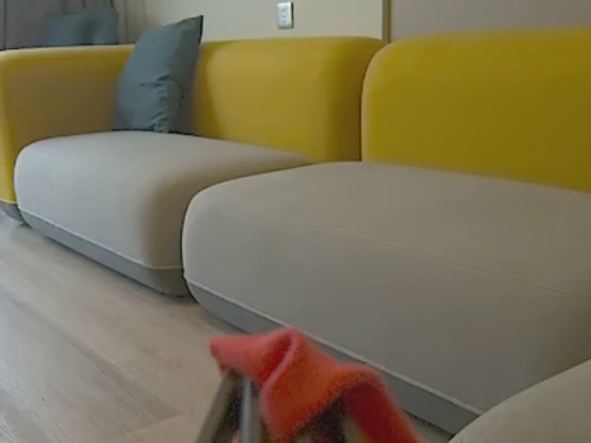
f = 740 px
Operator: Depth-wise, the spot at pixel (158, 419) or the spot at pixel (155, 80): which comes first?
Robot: I'd say the spot at pixel (158, 419).
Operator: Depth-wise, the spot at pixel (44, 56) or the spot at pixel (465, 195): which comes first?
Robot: I'd say the spot at pixel (465, 195).
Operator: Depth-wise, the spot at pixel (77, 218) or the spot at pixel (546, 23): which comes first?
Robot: I'd say the spot at pixel (546, 23).
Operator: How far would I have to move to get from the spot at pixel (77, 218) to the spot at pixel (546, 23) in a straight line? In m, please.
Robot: 1.40 m
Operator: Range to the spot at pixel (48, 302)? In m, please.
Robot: I'd say 1.94 m.
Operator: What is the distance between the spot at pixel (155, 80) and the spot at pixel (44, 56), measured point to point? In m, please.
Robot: I get 0.41 m.
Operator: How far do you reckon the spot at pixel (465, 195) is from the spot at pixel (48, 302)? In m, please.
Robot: I get 1.15 m.
